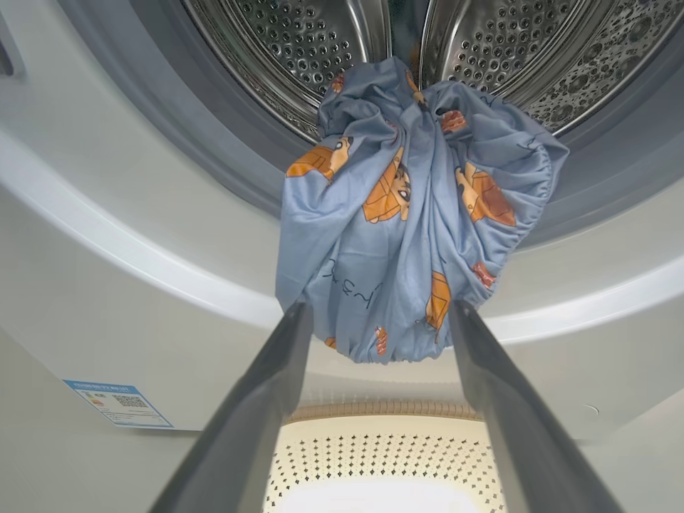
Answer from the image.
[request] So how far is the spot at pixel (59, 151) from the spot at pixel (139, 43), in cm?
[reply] 7.5 centimetres
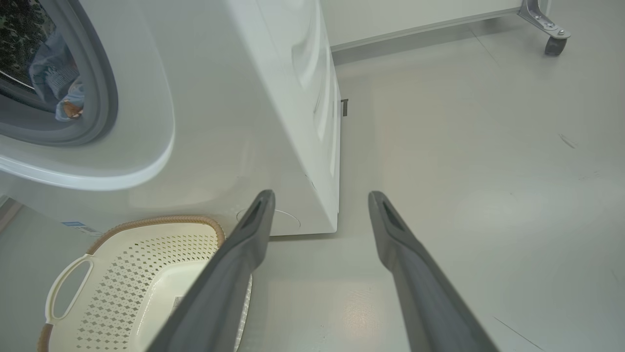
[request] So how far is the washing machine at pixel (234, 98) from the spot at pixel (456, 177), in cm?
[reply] 46.5 centimetres
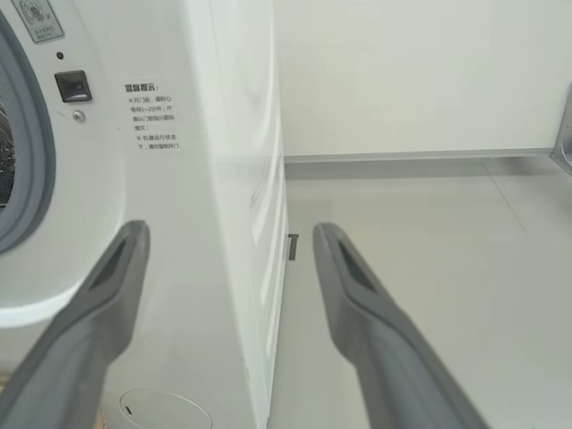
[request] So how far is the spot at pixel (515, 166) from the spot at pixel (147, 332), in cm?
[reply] 105.7 centimetres
